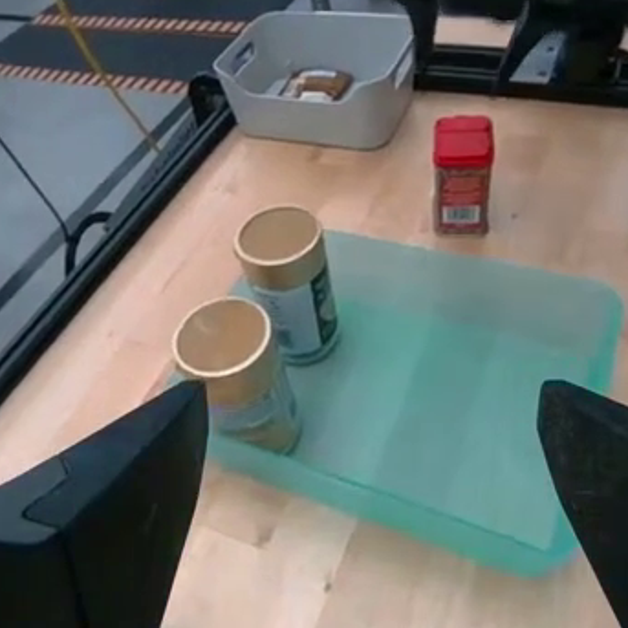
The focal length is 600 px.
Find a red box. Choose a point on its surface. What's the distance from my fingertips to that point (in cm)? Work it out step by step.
Where the fingertips would meet: pixel (369, 415), depth: about 11.0 cm
Red box: pixel (462, 158), depth: about 46.6 cm
Ahead = object depth - fingertip depth = 46.6 - 11.0 = 35.6 cm
Right of the fingertips: about 10.6 cm
Down from the fingertips: about -13.9 cm
Straight-line distance = sqrt(ahead^2 + right^2 + down^2) = sqrt(35.6^2 + 10.6^2 + (-13.9)^2) = 39.7 cm
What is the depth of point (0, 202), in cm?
212.0
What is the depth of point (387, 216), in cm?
55.2
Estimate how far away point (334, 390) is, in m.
0.436
